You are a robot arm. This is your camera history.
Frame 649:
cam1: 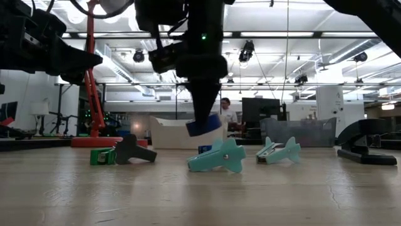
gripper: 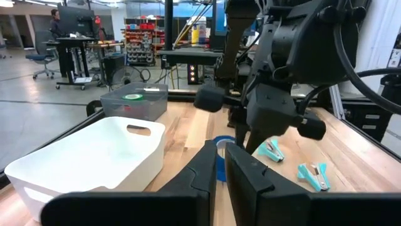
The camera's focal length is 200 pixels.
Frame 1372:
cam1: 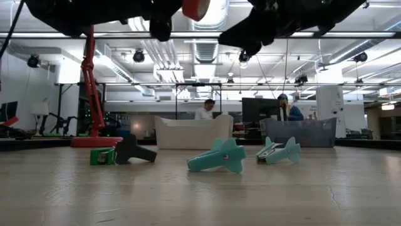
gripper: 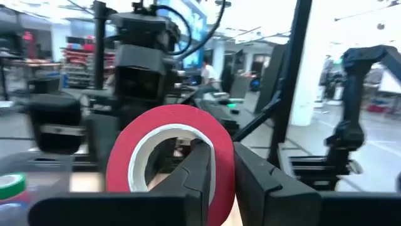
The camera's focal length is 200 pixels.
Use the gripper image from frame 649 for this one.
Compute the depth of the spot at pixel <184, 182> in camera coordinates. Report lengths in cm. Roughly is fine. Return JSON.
{"result_cm": 6}
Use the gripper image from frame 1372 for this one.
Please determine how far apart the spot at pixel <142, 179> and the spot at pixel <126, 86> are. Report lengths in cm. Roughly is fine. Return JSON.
{"result_cm": 12}
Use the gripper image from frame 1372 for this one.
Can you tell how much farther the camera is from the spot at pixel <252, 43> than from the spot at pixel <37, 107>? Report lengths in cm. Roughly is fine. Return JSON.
{"result_cm": 440}
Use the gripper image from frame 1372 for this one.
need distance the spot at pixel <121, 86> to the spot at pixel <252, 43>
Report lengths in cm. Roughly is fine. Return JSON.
{"result_cm": 482}
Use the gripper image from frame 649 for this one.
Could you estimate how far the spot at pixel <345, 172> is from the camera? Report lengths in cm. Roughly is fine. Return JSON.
{"result_cm": 39}
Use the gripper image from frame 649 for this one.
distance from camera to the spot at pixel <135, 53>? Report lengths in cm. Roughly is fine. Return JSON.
{"result_cm": 380}
